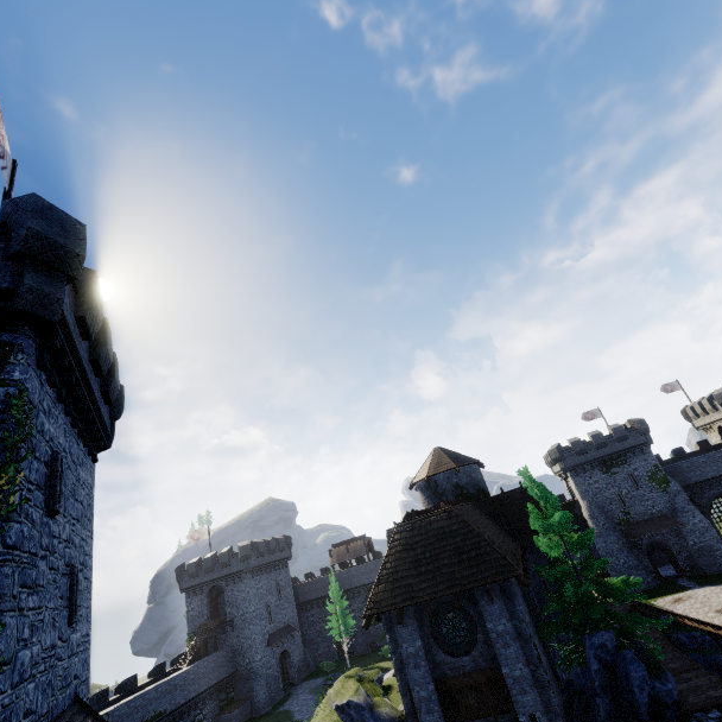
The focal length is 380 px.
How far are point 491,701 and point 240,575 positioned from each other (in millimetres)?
41224

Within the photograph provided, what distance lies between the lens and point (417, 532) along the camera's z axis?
18.6m

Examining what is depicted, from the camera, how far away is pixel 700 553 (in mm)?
40993

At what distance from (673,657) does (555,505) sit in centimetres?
875

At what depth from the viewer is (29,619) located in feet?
26.1

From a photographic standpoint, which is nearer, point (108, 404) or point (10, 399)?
point (10, 399)

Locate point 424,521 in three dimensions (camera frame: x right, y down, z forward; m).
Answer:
(3.19, 8.02, 18.90)

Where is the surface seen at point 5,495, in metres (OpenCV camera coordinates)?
(-6.64, 2.52, 7.23)

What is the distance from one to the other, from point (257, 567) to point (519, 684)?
42568mm

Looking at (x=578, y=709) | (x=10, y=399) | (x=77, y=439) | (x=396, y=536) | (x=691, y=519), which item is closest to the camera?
(x=10, y=399)

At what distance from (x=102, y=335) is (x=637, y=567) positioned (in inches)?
2169

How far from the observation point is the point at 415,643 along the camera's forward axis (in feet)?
52.7

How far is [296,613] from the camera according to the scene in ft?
176

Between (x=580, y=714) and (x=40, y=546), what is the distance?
1869 centimetres

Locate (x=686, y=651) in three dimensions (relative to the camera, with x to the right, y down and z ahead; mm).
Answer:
(16135, 14363, 18590)

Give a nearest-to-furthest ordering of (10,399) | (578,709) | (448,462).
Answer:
1. (10,399)
2. (578,709)
3. (448,462)

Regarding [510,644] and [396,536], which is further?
[396,536]

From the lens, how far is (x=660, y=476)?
44.8 m

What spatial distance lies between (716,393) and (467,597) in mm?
48228

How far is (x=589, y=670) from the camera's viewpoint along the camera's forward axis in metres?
14.3

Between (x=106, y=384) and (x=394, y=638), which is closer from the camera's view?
(x=106, y=384)

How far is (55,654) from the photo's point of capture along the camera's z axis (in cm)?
955

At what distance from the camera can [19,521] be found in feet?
25.4
